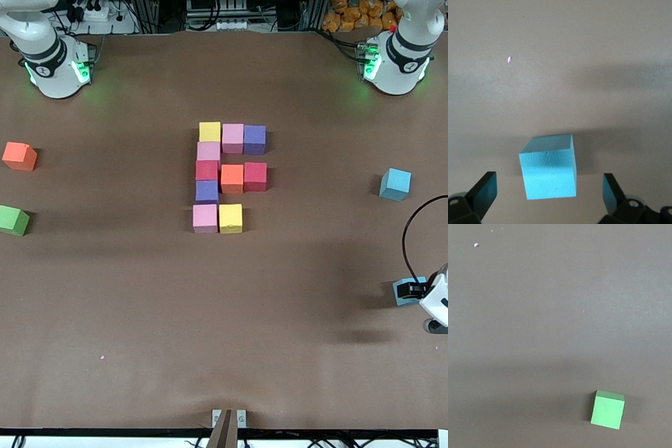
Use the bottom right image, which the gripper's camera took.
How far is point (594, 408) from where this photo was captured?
572 mm

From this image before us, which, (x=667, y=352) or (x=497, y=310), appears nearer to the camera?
(x=667, y=352)

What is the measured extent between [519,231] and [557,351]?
267mm

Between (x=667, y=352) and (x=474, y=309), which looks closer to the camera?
(x=667, y=352)

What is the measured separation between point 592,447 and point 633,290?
1.179 ft

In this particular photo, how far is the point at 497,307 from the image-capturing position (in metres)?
0.645

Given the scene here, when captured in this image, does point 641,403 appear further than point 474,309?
No

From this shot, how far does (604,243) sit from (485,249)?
256mm

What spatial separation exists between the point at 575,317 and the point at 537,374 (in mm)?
151

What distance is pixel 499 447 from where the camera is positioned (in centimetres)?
65.5

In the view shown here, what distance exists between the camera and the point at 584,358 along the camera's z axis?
0.624 m

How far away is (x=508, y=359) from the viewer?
646 millimetres

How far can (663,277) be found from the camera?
59.6 cm

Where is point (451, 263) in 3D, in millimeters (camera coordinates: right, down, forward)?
(-233, -156, 655)

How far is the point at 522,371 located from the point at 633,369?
0.246 m

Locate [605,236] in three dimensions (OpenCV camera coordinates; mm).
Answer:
(97, -211, 610)

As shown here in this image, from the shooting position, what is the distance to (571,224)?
24.35 inches

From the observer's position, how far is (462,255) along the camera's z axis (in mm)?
651

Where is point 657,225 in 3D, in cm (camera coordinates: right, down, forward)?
(20.6, -23.2, 59.5)

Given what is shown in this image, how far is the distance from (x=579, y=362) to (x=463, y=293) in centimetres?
29.3

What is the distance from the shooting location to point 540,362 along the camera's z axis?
637mm
